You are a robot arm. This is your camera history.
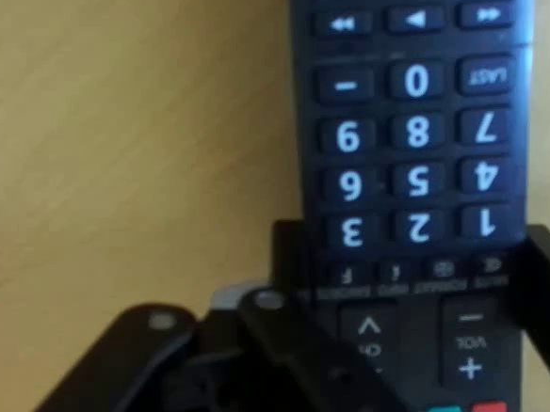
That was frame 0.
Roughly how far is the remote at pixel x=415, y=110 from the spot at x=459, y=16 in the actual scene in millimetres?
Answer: They're about 20 mm apart.
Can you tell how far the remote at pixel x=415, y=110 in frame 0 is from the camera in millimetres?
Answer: Estimated at 139 mm.
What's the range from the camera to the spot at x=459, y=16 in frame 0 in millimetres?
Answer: Roughly 132 mm from the viewpoint.
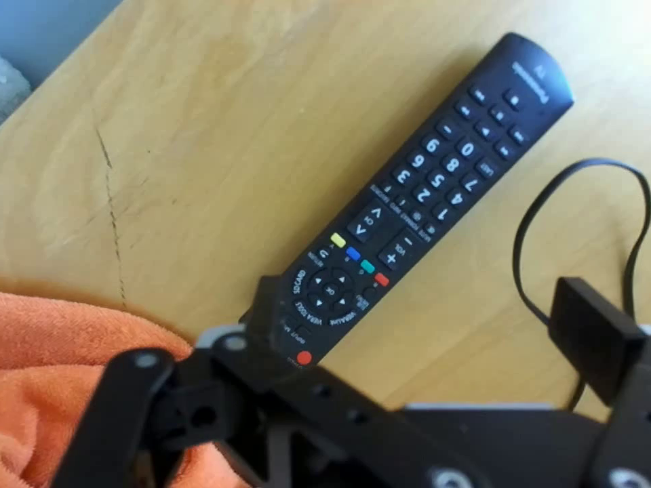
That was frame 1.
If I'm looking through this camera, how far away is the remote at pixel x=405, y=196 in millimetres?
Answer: 259 mm, roughly.
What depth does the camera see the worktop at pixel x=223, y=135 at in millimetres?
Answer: I'd say 273 mm.
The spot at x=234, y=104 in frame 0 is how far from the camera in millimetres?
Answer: The camera is 175 mm from the spot at x=234, y=104 in frame 0.
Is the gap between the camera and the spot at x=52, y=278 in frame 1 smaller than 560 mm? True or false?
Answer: True.
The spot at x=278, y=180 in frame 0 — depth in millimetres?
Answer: Roughly 182 mm from the viewpoint.
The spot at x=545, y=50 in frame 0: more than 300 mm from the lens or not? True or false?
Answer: False.
